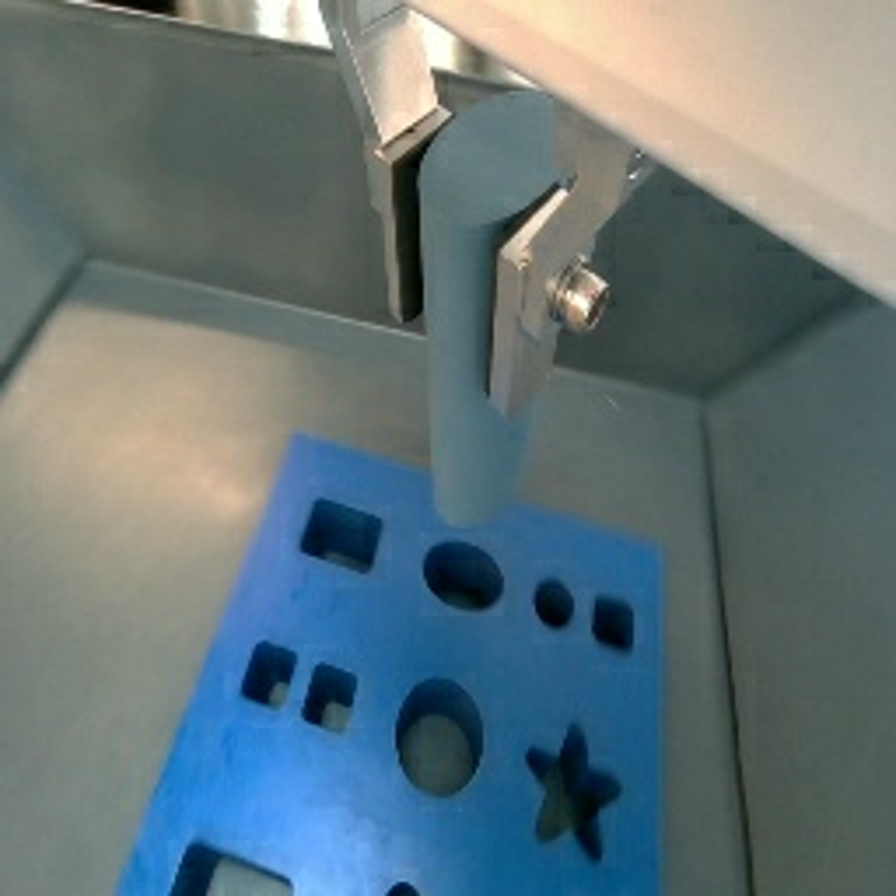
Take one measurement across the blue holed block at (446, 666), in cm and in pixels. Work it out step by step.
True size ≈ 23.5 cm
Opposite edges: (204, 666), (659, 666)
Apparent size = 659 - 204 = 455 px
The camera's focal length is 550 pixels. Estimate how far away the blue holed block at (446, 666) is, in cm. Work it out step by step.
Depth = focal length · true size / apparent size = 550 · 23.5 / 455 = 28.4 cm
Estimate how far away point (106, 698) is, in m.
0.311
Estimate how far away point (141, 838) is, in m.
0.239
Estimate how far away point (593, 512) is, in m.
0.387
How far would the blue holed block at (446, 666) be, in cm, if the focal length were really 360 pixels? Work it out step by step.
Depth = focal length · true size / apparent size = 360 · 23.5 / 455 = 18.6 cm
